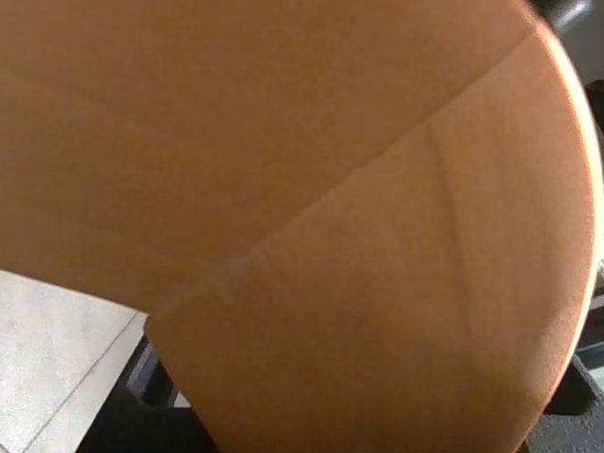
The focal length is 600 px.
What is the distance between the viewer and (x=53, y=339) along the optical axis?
1.536 meters

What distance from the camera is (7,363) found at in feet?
4.604

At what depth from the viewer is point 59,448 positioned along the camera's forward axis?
1384mm

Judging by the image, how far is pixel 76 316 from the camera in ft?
5.349
